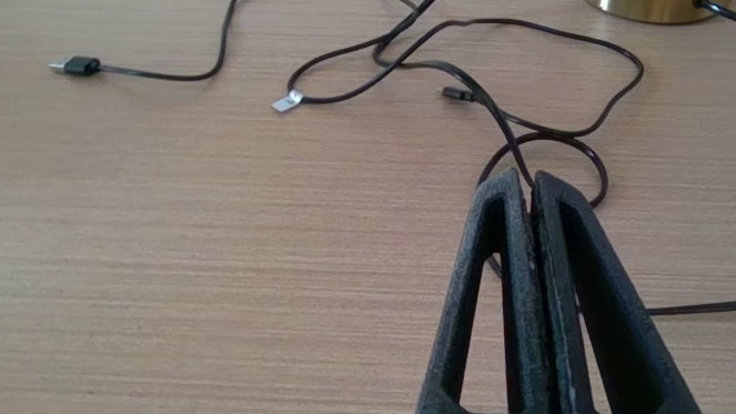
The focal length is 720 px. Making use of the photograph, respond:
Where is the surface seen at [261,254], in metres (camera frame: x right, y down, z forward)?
(-0.051, 0.024, 0.370)

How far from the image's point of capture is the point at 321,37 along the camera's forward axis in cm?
50.1

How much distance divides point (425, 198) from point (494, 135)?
64 mm

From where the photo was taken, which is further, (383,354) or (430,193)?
(430,193)

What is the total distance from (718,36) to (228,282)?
36.3cm

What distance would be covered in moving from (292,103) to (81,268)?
15.2 centimetres

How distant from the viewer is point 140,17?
0.53 metres

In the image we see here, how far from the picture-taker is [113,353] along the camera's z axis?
0.34 meters

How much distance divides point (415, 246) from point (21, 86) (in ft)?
0.93

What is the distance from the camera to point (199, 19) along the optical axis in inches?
20.75

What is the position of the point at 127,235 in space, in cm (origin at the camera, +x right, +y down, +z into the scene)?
(-12.0, 1.5, 38.7)

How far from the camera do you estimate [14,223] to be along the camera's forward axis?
1.316ft

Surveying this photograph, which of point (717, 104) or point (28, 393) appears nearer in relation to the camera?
point (28, 393)

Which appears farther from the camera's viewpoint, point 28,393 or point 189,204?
point 189,204

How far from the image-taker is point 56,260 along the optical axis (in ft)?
1.25

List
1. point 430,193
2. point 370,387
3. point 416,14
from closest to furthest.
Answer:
1. point 370,387
2. point 430,193
3. point 416,14

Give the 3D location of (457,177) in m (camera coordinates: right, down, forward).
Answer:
(0.051, -0.016, 0.396)

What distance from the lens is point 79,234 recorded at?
0.39m

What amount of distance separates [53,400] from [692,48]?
16.59 inches

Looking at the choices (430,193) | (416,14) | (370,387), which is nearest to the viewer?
(370,387)

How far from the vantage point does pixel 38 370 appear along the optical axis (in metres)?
0.34

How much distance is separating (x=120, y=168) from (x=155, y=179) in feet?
0.08

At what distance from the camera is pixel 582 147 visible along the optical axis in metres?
0.40
